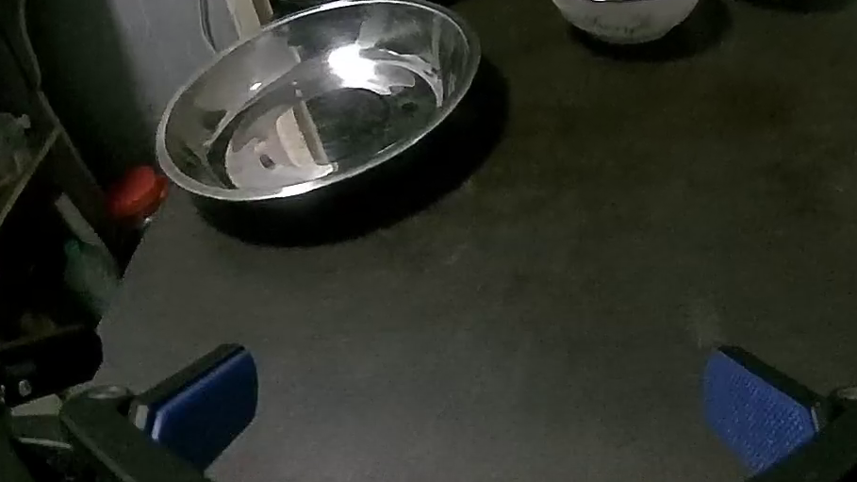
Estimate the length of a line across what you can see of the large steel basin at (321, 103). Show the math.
Actual size ~ 16.1 cm
Opposite edges: (165, 175), (472, 32)
Apparent size = sqrt((472 - 165)**2 + (175 - 32)**2) = 339 px
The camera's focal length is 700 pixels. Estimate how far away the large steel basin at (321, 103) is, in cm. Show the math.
Distance = focal length * actual size / apparent size = 700 * 16.1 / 339 = 33.2 cm
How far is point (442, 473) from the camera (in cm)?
20.7
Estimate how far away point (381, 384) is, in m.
0.237
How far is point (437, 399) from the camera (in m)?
0.229
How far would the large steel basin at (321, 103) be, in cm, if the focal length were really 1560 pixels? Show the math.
Distance = focal length * actual size / apparent size = 1560 * 16.1 / 339 = 74.1 cm
